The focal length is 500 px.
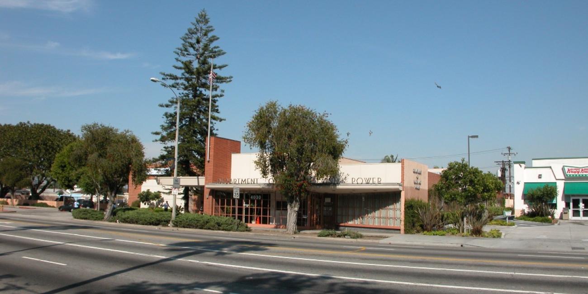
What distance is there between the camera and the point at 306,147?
28.8 metres

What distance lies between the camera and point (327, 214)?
116 feet

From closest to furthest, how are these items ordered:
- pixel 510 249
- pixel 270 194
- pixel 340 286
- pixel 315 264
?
pixel 340 286 < pixel 315 264 < pixel 510 249 < pixel 270 194

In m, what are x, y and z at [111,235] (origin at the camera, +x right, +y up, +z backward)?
(-8.92, -4.31, -24.45)

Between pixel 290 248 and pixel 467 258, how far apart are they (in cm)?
670

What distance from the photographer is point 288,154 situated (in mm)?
28891

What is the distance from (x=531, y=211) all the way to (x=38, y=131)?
62397 mm

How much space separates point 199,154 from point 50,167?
31473 mm

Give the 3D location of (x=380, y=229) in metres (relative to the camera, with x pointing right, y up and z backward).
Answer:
(5.56, -5.33, -32.38)

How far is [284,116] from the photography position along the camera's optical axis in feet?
94.9

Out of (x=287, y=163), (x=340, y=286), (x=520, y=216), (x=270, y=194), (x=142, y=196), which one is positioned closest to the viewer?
(x=340, y=286)

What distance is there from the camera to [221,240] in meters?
23.3

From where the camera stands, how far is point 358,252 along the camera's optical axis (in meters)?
19.4

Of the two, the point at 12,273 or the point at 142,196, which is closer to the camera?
the point at 12,273

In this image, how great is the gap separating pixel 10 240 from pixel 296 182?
14.7 meters

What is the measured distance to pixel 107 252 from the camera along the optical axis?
17.4m

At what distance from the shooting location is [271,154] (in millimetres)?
29828

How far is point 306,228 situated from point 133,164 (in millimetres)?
13260

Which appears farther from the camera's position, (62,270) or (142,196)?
(142,196)

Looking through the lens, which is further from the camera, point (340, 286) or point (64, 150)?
point (64, 150)

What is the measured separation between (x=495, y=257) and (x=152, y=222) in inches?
901

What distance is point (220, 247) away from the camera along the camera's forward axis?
20.0 m

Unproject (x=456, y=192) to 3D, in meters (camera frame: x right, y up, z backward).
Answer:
(9.65, -2.67, -29.78)
